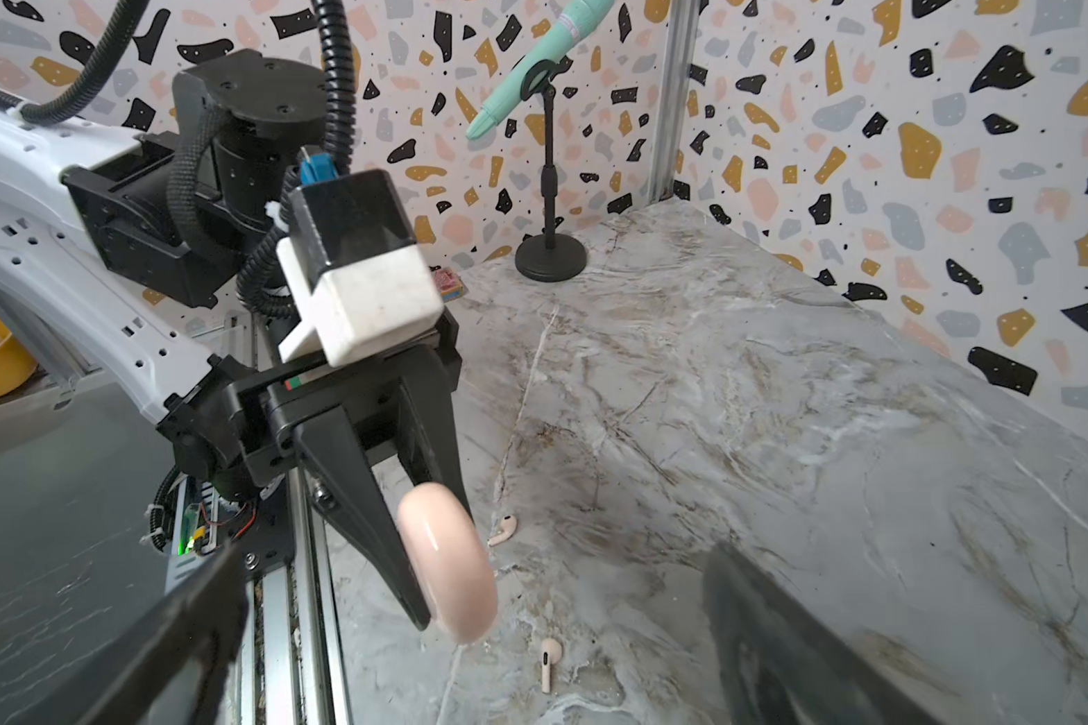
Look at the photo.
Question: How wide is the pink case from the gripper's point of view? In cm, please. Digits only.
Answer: 2.4

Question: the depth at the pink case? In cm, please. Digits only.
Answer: 15.3

